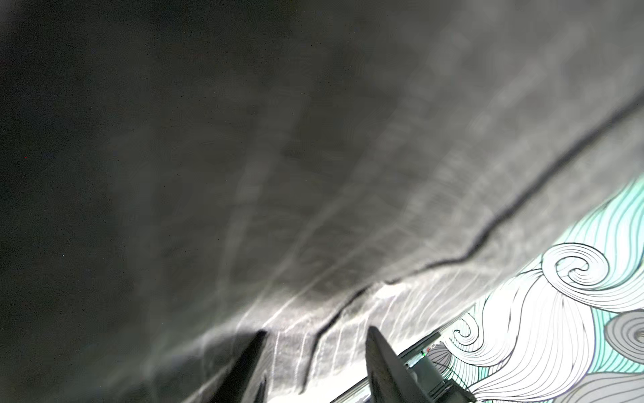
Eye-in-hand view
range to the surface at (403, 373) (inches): 2.6
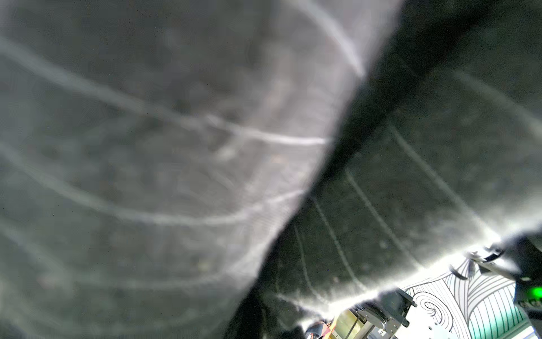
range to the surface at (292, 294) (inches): 2.8
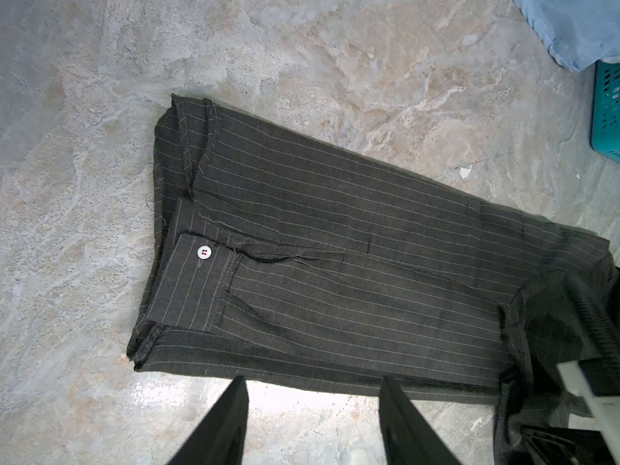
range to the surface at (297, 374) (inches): 10.3
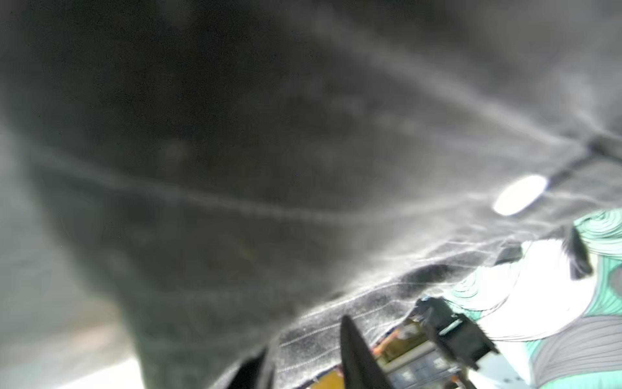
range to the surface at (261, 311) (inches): 2.9
